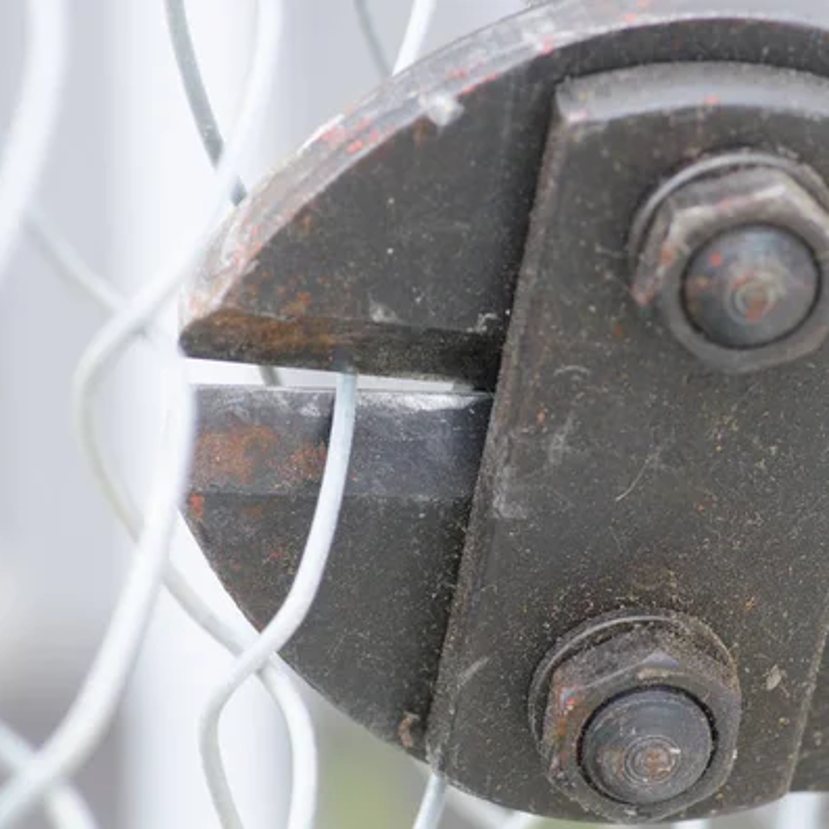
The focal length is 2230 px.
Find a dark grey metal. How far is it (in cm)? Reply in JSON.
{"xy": [673, 422], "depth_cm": 20.3}
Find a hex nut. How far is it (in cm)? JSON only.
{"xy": [725, 216], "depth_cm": 18.8}
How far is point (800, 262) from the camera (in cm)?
19.0
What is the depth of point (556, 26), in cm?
19.2
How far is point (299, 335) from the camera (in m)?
0.20
